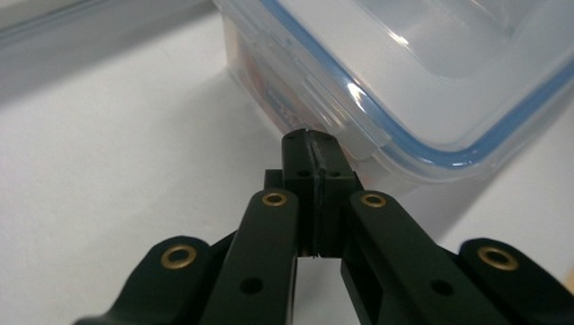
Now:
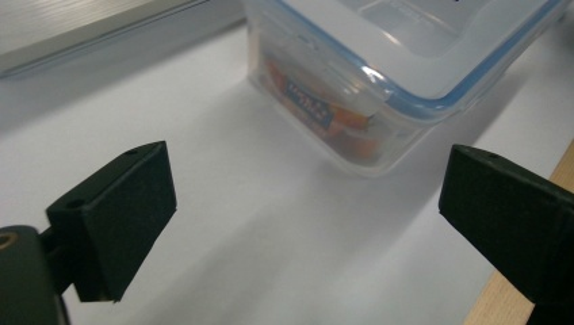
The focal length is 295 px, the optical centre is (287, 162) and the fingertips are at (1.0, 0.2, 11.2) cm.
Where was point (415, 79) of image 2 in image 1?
[425, 115]
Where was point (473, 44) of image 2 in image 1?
[524, 60]
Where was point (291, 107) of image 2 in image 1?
[272, 115]
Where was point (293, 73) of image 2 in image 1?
[269, 78]
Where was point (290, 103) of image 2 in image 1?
[270, 109]
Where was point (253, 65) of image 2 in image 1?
[232, 55]
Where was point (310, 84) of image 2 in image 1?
[289, 96]
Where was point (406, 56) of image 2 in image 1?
[419, 73]
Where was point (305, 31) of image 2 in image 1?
[278, 27]
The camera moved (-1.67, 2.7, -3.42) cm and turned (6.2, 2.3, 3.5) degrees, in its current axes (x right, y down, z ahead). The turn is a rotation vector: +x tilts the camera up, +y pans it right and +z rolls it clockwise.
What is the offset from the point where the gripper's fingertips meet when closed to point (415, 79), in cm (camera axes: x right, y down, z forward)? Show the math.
In image 1: (425, 115)
Lens distortion: small
Without the rotation = (425, 115) rotated by (-6.2, -2.3, -3.5) degrees = (407, 140)
Disparity in y = 140 - 79 = 61 px
Pixels from centre = 140 - 162 = -22 px
Depth = (focal length * move down - pixels from centre * move ahead) / disparity = (295 * 2.7 - (-22) * (-3.42)) / 61 = (796.5 - 75.24) / 61 = 721.26 / 61 = 11.8 cm
Right of the camera = (x - centre x) * depth / focal length = (415 - 287) * 11.8 / 295 = 5.1 cm
Down from the camera = (y - centre y) * depth / focal length = (79 - 162) * 11.8 / 295 = -3.3 cm
Offset = (right, down, depth) - fingertips = (5.1, -3.3, 11.8) - (1.0, 0.2, 11.2) = (4.1, -3.5, 0.6) cm
Is that point where the fingertips would close? no
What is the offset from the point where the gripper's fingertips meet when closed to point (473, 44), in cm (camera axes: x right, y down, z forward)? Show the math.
In image 1: (524, 60)
Lens distortion: small
Without the rotation = (524, 60) rotated by (-6.2, -2.3, -3.5) degrees = (493, 84)
Disparity in y = 84 - 44 = 40 px
Pixels from centre = 84 - 162 = -78 px
Depth = (focal length * move down - pixels from centre * move ahead) / disparity = (295 * 2.7 - (-78) * (-3.42)) / 40 = (796.5 - 266.76) / 40 = 529.74 / 40 = 13.2 cm
Right of the camera = (x - centre x) * depth / focal length = (473 - 287) * 13.2 / 295 = 8.3 cm
Down from the camera = (y - centre y) * depth / focal length = (44 - 162) * 13.2 / 295 = -5.3 cm
Offset = (right, down, depth) - fingertips = (8.3, -5.3, 13.2) - (1.0, 0.2, 11.2) = (7.3, -5.5, 2.0) cm
Is that point where the fingertips would close? no
